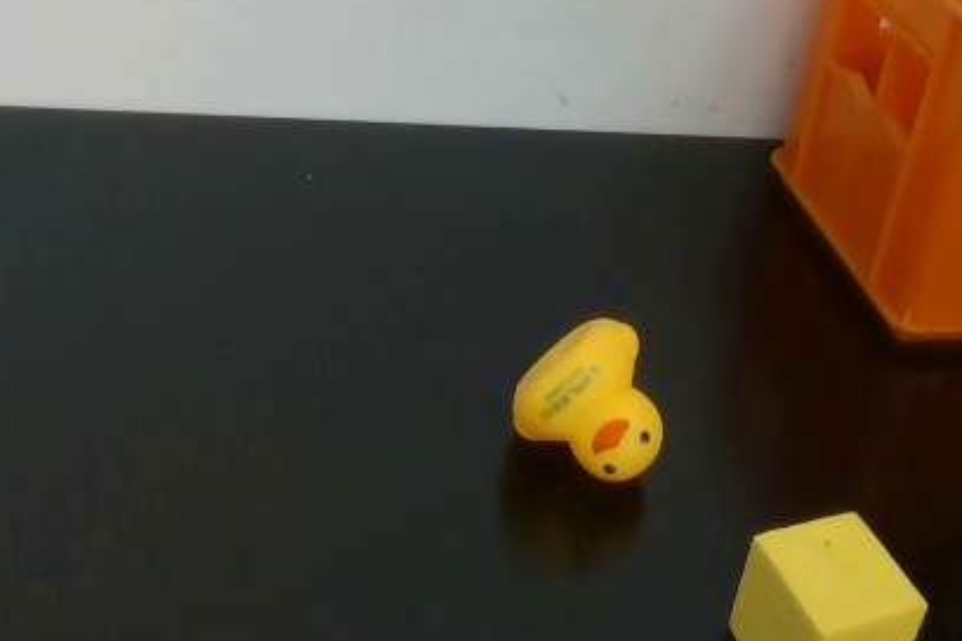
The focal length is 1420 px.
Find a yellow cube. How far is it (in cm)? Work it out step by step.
Location: (824, 597)
Endpoints: (739, 587), (913, 587)
Size in pixels = 913 - 739 = 174 px
Physical size ≈ 4.9 cm
Distance from the camera = focal length × physical size / size in pixels = 1420 × 4.9 / 174 = 40.0 cm
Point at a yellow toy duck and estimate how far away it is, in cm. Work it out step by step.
Location: (578, 397)
Endpoints: (538, 361), (660, 428)
Size in pixels = √((660 - 538)² + (428 - 361)²) = 139 px
Physical size ≈ 4.5 cm
Distance from the camera = focal length × physical size / size in pixels = 1420 × 4.5 / 139 = 46.0 cm
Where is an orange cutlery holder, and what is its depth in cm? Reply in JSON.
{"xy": [934, 156], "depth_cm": 53.5}
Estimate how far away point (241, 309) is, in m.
0.51
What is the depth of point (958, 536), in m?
0.48
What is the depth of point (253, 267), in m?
0.53
